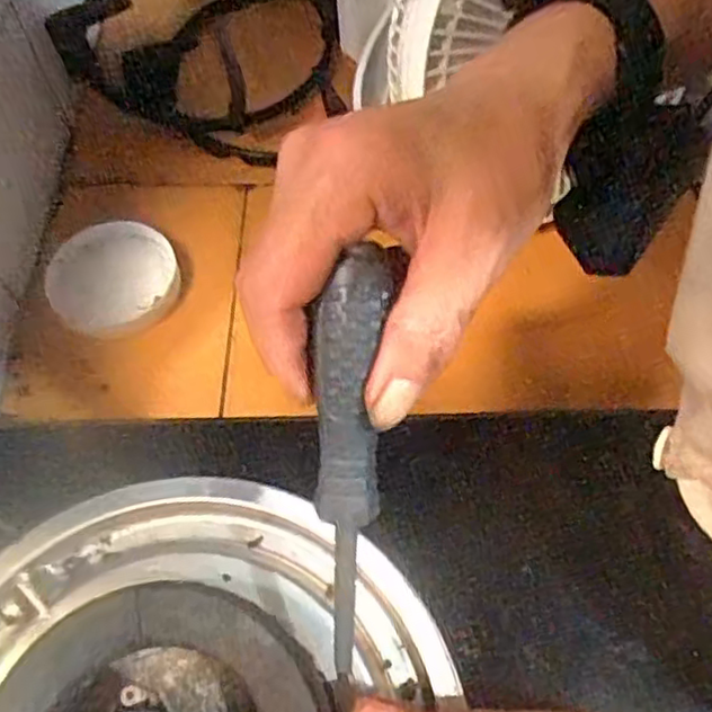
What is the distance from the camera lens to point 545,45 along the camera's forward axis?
9.27 inches

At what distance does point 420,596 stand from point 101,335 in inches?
10.56

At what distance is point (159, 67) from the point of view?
0.523 metres

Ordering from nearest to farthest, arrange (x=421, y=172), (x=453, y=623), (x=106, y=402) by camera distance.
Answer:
(x=421, y=172), (x=453, y=623), (x=106, y=402)

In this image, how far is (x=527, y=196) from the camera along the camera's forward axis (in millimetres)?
206

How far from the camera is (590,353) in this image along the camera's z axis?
0.434 meters

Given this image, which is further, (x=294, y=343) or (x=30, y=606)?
(x=30, y=606)

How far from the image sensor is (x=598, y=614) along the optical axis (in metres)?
0.285

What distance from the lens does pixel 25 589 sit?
0.295m

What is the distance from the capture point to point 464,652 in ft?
0.909

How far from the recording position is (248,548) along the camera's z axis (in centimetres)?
30.4

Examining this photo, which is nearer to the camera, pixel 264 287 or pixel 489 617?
pixel 264 287

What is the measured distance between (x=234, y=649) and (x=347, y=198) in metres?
0.156

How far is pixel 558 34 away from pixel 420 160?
8.1cm

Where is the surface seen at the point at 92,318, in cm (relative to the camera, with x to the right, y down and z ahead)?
(-16.1, -2.3, 46.4)

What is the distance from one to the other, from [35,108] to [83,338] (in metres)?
0.166

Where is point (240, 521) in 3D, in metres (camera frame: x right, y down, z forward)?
(-0.047, 0.067, 0.307)

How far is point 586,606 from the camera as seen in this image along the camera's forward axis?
0.287 metres

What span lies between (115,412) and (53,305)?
0.084m

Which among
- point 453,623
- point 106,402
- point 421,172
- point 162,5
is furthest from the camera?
point 162,5

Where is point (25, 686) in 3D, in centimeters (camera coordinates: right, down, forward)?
(-10.9, 10.9, 24.7)

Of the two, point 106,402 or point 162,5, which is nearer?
point 106,402
